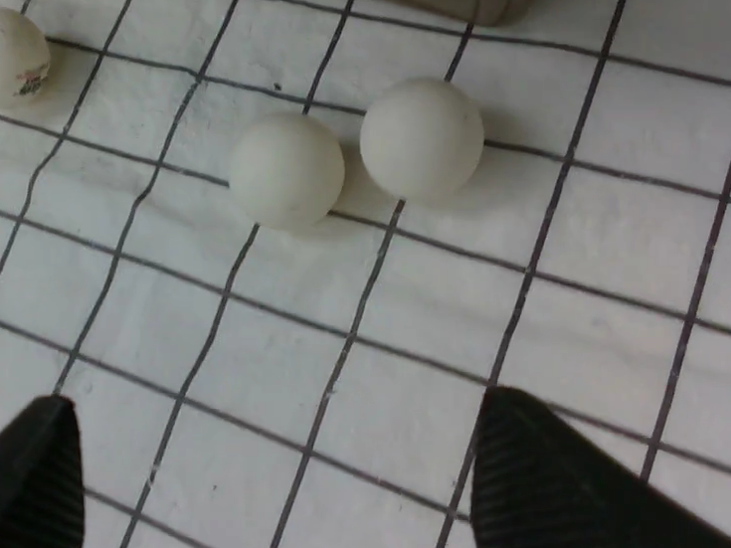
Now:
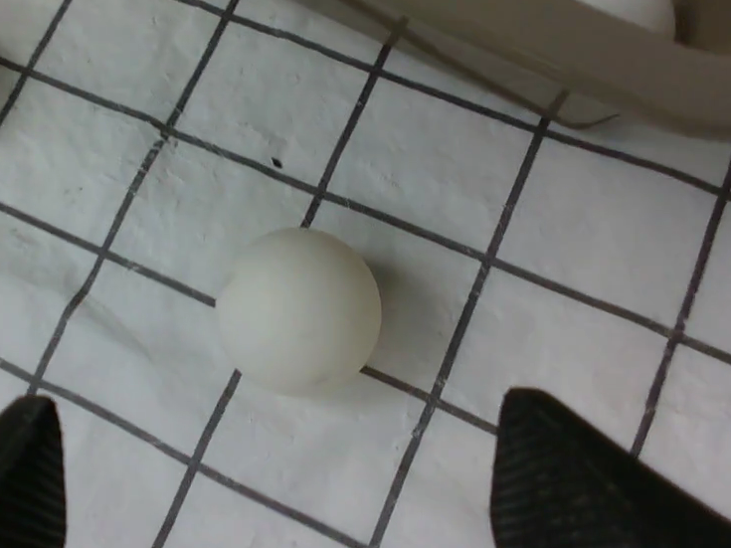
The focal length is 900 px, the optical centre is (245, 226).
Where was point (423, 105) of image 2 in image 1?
[378, 31]
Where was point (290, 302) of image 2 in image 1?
[271, 156]
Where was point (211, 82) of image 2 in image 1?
[227, 39]
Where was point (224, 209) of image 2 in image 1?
[240, 123]
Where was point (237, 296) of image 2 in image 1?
[235, 168]
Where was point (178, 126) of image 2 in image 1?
[207, 73]
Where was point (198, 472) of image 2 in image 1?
[229, 299]
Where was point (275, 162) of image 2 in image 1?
[276, 86]
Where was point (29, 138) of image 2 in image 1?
[105, 96]
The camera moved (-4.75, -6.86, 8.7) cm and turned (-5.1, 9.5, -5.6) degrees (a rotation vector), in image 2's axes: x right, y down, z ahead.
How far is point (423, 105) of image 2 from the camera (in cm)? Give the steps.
Same point in image 1: (378, 31)
Lens distortion: small
Without the rotation = (378, 31) rotated by (5.1, -9.5, 5.6) degrees = (252, -45)
Shift in x = 252 - 423 = -171 px
Pixels from centre = 252 - 245 = 7 px
Depth = (focal length * move right - pixels from centre * move ahead) / shift = (900 * (-4.75) - 7 * 8.7) / (-171) = (-4275 - 60.9) / (-171) = -4335.9 / (-171) = 25.4 cm
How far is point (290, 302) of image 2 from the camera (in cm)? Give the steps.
Same point in image 1: (271, 156)
Lens distortion: small
Without the rotation = (271, 156) rotated by (5.1, -9.5, 5.6) degrees = (131, 69)
Shift in y = 69 - 302 = -233 px
Pixels from centre = 69 - 226 = -157 px
Depth = (focal length * move down - pixels from centre * move ahead) / shift = (900 * (-6.86) - (-157) * 8.7) / (-233) = (-6174 - (-1365.9)) / (-233) = -4808.1 / (-233) = 20.6 cm
